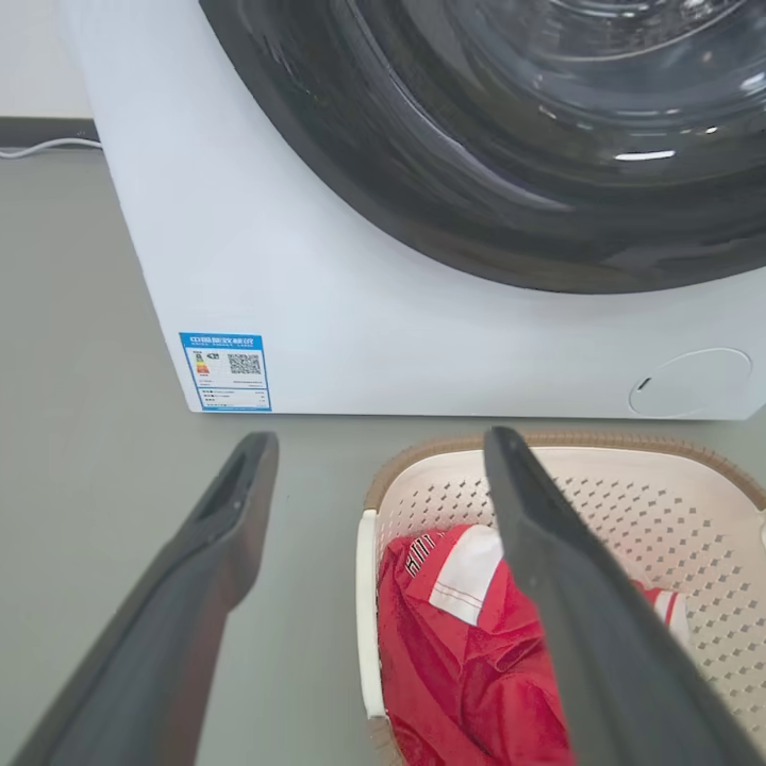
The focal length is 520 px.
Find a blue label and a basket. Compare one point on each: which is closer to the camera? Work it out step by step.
Blue label: pixel (223, 371), depth: about 44.8 cm
Basket: pixel (666, 512), depth: about 39.2 cm
Depths: 39.2 < 44.8
Answer: basket
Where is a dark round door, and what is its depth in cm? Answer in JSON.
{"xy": [613, 128], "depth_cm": 28.1}
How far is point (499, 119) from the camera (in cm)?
27.0
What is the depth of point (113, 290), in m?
0.601
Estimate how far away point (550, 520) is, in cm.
7.8
